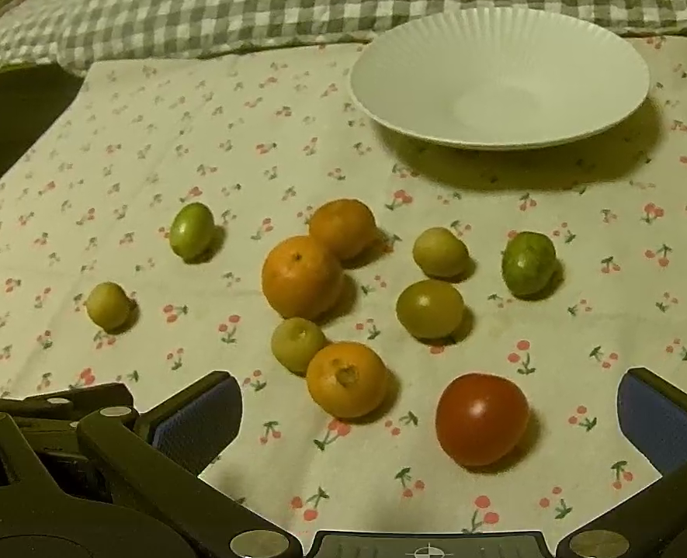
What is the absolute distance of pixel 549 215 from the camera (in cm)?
31.7

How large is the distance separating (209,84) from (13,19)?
46.1 cm

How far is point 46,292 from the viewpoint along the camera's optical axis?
357mm

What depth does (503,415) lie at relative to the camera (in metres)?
0.213

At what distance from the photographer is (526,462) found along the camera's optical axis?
0.223 m

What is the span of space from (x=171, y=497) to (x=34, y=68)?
73.2cm

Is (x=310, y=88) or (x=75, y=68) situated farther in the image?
(x=75, y=68)

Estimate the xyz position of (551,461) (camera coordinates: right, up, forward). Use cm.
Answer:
(8.3, -7.7, 22.0)

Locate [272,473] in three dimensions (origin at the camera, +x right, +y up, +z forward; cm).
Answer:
(-3.3, -8.5, 24.3)

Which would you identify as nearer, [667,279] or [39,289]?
[667,279]

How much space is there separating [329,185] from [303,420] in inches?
6.49

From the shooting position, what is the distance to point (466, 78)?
0.426 metres

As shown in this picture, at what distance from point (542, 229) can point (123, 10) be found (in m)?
0.530

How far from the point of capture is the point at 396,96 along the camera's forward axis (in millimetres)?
394

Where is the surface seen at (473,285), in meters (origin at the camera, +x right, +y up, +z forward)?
(0.067, -0.004, 0.297)

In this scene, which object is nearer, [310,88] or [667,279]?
[667,279]

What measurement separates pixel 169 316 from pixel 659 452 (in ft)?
0.906

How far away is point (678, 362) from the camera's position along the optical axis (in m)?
0.235

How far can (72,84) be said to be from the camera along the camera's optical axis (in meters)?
0.623

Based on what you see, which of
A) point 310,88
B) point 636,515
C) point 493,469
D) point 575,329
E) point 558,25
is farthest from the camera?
point 310,88

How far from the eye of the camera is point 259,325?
30.4 cm

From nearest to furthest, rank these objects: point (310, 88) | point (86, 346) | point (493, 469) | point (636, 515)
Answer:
point (636, 515)
point (493, 469)
point (86, 346)
point (310, 88)

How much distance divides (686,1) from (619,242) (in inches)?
12.10
